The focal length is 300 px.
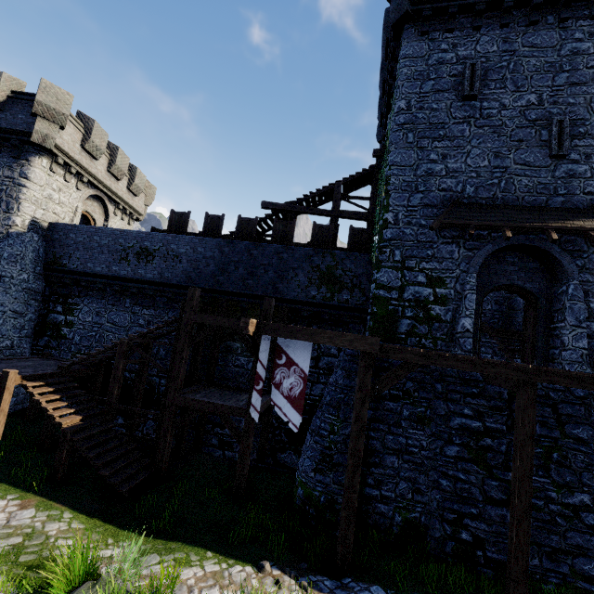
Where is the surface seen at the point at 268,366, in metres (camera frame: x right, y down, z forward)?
(-1.35, 3.31, 14.21)

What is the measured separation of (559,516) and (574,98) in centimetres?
1403

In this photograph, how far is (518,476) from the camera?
7.21 meters

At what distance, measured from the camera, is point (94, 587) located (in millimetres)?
5301

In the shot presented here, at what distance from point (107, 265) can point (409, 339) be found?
15.2 meters

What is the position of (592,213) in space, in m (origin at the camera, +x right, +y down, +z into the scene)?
(10.02, -2.81, 10.06)

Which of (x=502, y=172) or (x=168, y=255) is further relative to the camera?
(x=168, y=255)

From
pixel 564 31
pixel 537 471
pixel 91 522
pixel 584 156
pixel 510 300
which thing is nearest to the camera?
pixel 91 522

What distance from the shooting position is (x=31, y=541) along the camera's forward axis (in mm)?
7062

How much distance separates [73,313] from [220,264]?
8.73 metres

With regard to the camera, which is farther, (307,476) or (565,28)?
(565,28)

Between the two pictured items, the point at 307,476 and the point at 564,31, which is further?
the point at 564,31

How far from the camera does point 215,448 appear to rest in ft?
45.9

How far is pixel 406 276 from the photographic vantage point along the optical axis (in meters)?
11.3

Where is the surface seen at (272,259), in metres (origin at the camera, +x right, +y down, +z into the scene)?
(-1.19, -1.83, 14.43)

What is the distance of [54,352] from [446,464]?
19.0 meters

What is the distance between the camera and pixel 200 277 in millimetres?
14805

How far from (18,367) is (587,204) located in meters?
21.8

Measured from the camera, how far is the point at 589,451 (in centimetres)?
884

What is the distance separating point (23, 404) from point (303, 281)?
15752mm

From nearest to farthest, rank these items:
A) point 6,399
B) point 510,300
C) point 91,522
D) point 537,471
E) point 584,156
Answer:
point 91,522 < point 537,471 < point 6,399 < point 584,156 < point 510,300

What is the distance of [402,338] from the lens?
1096 centimetres

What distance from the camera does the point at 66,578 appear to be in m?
5.57
